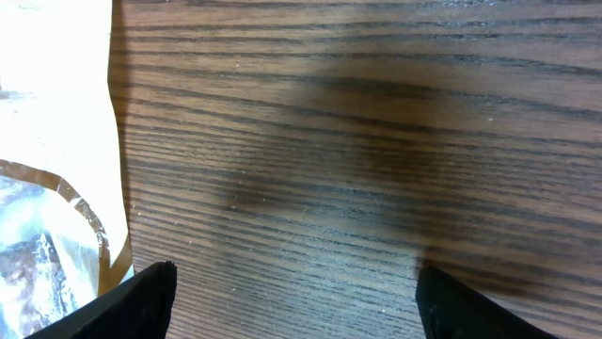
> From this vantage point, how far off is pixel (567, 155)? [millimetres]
Approximately 80 millimeters
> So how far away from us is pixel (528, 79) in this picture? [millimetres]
Approximately 78 millimeters
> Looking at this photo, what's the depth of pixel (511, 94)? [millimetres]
Approximately 80 millimeters
